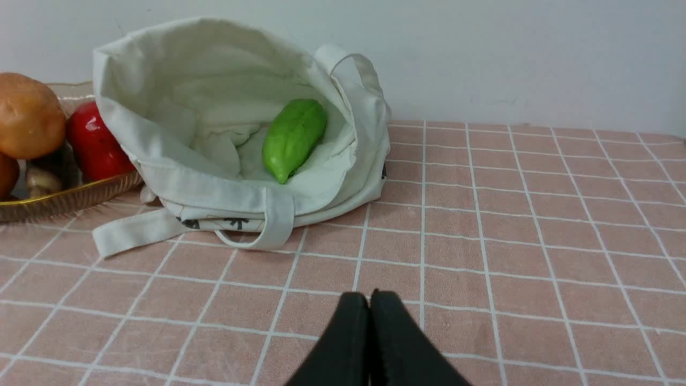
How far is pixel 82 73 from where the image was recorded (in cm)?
58.3

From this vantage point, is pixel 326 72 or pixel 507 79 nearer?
pixel 326 72

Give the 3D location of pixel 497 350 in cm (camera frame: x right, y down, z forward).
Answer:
(9.0, 9.2, 30.3)

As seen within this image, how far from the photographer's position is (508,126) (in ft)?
1.853

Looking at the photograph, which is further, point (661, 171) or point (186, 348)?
point (661, 171)

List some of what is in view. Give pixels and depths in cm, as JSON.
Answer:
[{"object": "bag", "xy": [160, 156], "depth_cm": 35.5}]

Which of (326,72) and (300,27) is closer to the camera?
(326,72)

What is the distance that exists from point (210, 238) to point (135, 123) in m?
0.103

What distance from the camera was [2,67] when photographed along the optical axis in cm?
58.8

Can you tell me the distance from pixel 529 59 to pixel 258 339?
40.3 cm

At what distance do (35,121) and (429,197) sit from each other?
0.331 meters

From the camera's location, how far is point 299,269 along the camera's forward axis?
0.362 metres

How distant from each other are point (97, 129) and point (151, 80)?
8.5 centimetres

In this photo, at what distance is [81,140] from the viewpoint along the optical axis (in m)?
0.417

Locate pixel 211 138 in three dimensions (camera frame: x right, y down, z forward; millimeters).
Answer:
(-137, -61, 471)

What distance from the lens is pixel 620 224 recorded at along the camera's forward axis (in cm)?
41.2

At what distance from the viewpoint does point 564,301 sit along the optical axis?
338 mm

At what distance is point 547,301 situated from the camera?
33.8 centimetres
